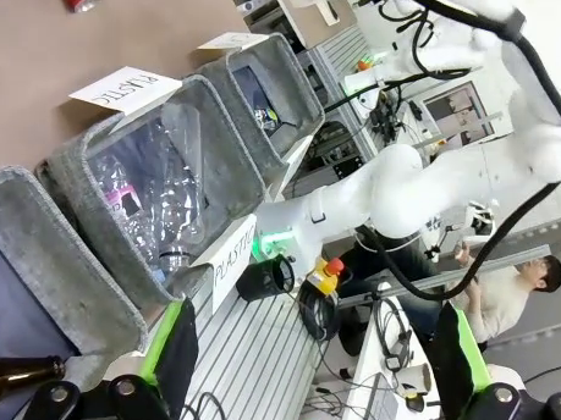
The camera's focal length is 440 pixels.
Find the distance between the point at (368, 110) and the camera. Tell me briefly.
The camera is 79.4in from the point at (368, 110).

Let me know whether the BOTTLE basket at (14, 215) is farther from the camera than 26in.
Nope.

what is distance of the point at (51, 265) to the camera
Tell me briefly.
It's about 16.6in away.

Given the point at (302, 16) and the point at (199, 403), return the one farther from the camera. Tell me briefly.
The point at (302, 16) is farther.

